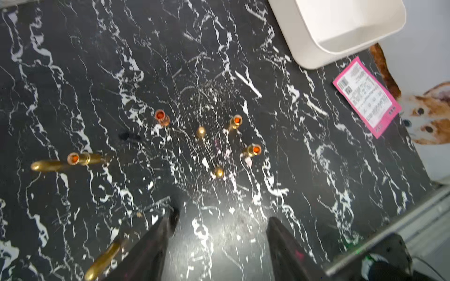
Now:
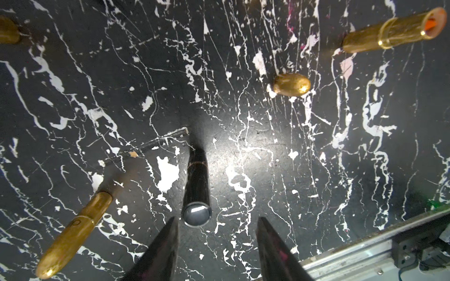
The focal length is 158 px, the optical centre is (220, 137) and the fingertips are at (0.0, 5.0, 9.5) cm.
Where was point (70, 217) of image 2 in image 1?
[90, 264]
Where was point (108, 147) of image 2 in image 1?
[125, 211]
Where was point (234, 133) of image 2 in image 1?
[195, 199]
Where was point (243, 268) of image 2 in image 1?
out of view
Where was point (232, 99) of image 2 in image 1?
[193, 180]
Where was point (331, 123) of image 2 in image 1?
[249, 190]
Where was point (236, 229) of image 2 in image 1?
[202, 273]
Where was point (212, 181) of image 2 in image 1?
[183, 231]
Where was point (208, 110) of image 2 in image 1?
[181, 187]
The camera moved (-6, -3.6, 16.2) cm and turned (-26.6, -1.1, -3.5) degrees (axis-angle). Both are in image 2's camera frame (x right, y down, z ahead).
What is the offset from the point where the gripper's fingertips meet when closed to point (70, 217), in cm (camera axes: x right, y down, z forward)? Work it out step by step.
Same point in image 1: (90, 264)
Lens distortion: small, but non-square pixels can throw off triangulation
Depth ≈ 18.0 cm
Right of the camera ≈ -17.1 cm
Down from the camera ≈ 8.7 cm
From the fingertips = (right, down, depth) − fingertips = (-17.1, 8.7, 18.0) − (0.0, 5.0, 9.5) = (-17.1, 3.7, 8.5) cm
Would closing now pinch that exact spot? no
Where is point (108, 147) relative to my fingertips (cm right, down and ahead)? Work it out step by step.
Same point in image 1: (125, 211)
Lens distortion: small
Corrected for the turn = (125, 211) rotated by (26.6, 1.1, 3.5) degrees = (135, 127)
Shift in x = 135 − 108 = 27 px
Pixels from centre = 135 − 220 = -85 px
Depth = (focal length × move right − pixels from centre × move ahead) / shift = (158 × (-6) − (-85) × 16.2) / 27 = (-948 − (-1377)) / 27 = 429 / 27 = 15.9 cm
Right of the camera = (x − centre x) × depth / focal length = (108 − 220) × 15.9 / 158 = -11.3 cm
Down from the camera = (y − centre y) × depth / focal length = (147 − 137) × 15.9 / 158 = 1.0 cm
From the fingertips = (right, down, depth) − fingertips = (-11.3, 1.0, 15.9) − (0.0, 5.0, 9.5) = (-11.3, -4.0, 6.4) cm
Would closing now pinch that exact spot? no
